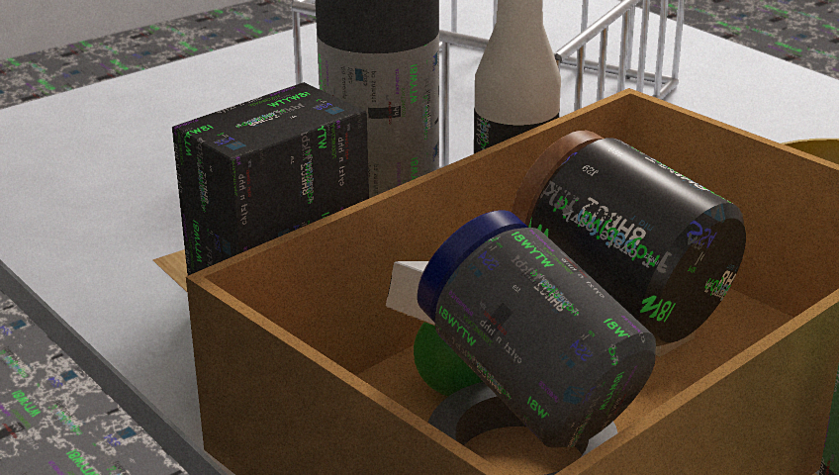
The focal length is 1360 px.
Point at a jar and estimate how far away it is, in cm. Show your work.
Pixel: (535, 328)
Opposite edges: (447, 238), (621, 412)
Size in the image = √((621 - 447)² + (412 - 238)²) = 246 px
Physical size ≈ 12.2 cm
Distance = focal length · physical size / size in the image = 1360 · 12.2 / 246 = 67.4 cm
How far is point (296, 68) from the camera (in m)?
1.136
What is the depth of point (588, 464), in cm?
60.3
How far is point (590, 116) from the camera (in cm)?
93.9
